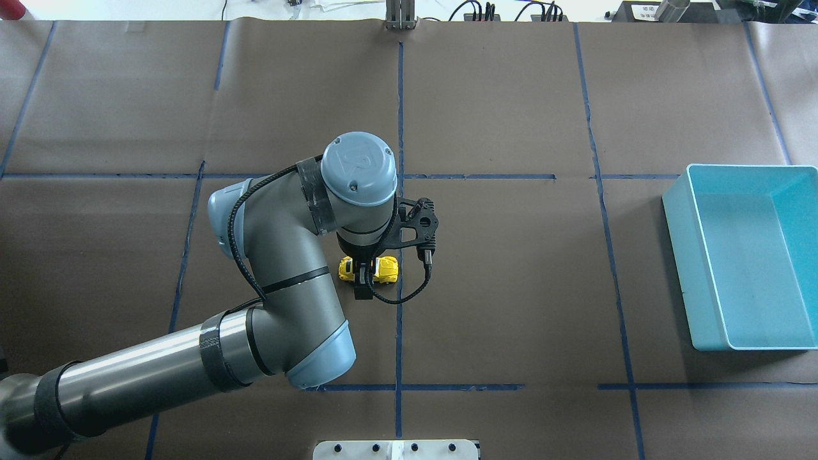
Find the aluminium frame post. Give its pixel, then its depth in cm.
(393, 11), 98.7 cm
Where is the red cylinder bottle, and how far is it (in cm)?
(9, 9), 114.1 cm
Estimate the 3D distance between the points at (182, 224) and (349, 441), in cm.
50.7
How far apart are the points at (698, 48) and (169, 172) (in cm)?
118.8
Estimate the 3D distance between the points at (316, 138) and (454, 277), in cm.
40.8
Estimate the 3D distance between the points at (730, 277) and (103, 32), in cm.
141.4
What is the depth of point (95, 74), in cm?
97.8
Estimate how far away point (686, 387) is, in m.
0.76
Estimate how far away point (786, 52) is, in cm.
102.3
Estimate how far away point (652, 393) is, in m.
0.76
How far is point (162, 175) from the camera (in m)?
0.90
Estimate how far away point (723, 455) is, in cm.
72.9
